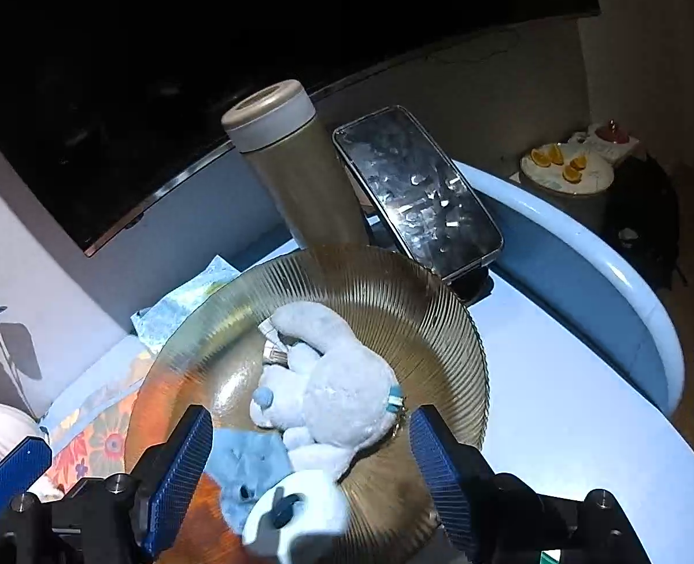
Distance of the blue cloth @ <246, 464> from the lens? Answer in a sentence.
It's about 22.8 cm away.
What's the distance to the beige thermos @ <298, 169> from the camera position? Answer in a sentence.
The camera is 26.4 cm from the beige thermos @ <298, 169>.
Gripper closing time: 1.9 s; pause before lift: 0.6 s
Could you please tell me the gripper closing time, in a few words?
1.9 seconds
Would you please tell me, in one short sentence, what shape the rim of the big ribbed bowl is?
The rim of the bowl is round.
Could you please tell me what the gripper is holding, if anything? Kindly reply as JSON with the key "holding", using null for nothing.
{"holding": null}
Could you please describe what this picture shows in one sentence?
An open gripper is above a table with various household things on it, including a phone, a tall lidded container and a dish with soft items inside.
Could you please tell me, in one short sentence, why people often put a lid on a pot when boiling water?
A lid keeps the heat in, so the water boils sooner.
